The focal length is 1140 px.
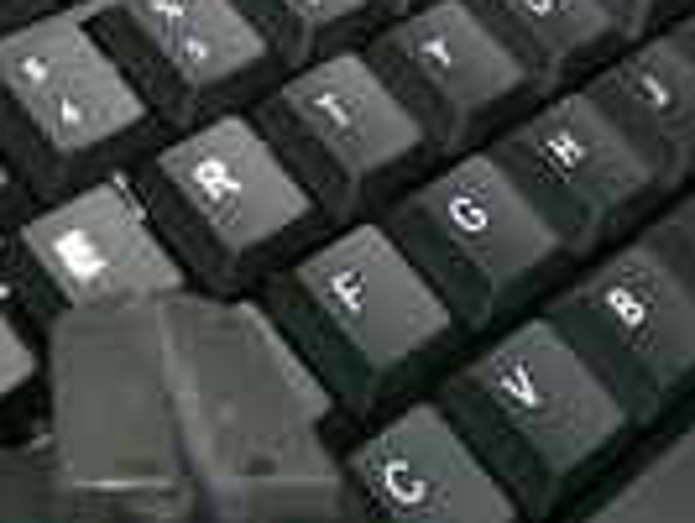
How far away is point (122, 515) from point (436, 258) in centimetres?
6.9

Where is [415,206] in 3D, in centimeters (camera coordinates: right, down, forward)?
(0.7, -0.6, 13.6)

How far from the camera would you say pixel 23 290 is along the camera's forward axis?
0.371 ft

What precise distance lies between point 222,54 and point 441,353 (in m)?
0.042

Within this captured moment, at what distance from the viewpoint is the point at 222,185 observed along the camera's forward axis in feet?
0.413

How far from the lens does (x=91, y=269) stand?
115mm

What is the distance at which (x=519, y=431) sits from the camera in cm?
12.7

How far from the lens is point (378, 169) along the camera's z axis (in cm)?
13.6

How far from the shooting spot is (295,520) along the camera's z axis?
7.5 cm

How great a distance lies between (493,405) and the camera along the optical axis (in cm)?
12.7

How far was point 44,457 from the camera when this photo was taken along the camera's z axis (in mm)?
85

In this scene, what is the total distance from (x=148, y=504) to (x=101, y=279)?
4.5cm

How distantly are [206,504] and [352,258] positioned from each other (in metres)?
0.057

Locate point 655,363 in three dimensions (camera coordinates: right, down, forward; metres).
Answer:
(0.033, 0.012, 0.138)

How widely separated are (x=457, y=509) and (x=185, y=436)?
4.7 centimetres

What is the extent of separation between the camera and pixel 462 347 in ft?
0.446

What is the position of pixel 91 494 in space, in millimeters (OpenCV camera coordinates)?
(-17, 15, 73)
